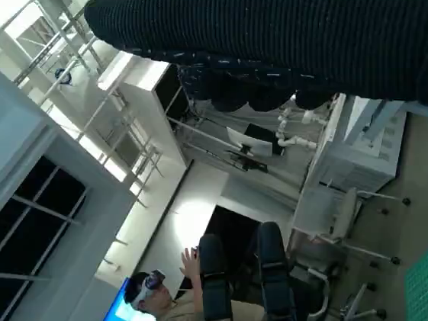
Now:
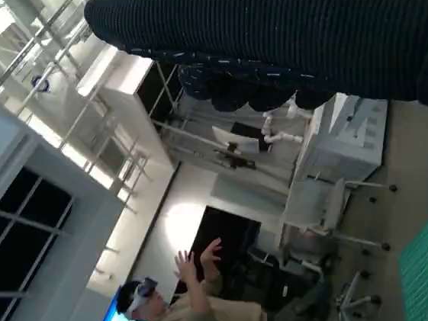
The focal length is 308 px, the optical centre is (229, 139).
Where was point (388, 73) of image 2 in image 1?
on the gripper
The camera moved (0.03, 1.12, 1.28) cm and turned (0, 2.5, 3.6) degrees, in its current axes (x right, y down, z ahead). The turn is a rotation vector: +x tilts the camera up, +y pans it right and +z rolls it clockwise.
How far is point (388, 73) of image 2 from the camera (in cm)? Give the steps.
Match in image 1: it moves with the camera, so can't triangulate
Estimated depth ≈ 7.4 cm
